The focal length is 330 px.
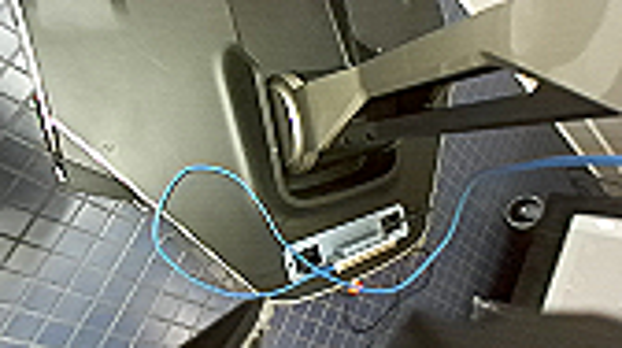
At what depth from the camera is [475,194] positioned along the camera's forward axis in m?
1.168

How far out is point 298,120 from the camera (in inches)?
14.44

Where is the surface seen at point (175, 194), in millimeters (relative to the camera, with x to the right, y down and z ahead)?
(-152, 13, 387)

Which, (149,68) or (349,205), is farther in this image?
(349,205)

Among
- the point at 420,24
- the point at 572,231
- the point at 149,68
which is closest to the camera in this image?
the point at 149,68

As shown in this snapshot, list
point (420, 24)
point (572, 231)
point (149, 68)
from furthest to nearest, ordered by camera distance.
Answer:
point (572, 231), point (420, 24), point (149, 68)

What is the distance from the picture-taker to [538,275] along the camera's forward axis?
3.366 feet

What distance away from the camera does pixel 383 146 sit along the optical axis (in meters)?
0.462

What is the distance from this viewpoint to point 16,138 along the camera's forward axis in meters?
0.561

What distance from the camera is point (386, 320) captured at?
3.313ft

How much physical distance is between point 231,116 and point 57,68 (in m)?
0.185

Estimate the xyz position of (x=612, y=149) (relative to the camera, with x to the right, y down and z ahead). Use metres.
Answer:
(1.289, -0.141, 1.388)

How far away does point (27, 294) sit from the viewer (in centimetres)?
58.3

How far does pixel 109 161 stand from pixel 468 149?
1.102 metres

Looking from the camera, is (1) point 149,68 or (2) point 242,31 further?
(2) point 242,31

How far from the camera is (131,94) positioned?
0.375 m

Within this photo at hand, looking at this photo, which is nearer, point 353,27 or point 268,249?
point 268,249

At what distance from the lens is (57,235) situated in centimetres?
59.8

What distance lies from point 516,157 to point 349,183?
1.085 m

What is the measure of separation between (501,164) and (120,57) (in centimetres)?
127.8

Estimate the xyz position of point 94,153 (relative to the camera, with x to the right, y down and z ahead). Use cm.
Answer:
(-22.7, -3.2, 35.4)

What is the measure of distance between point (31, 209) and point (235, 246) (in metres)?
0.425

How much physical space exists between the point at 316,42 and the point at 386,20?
0.149m
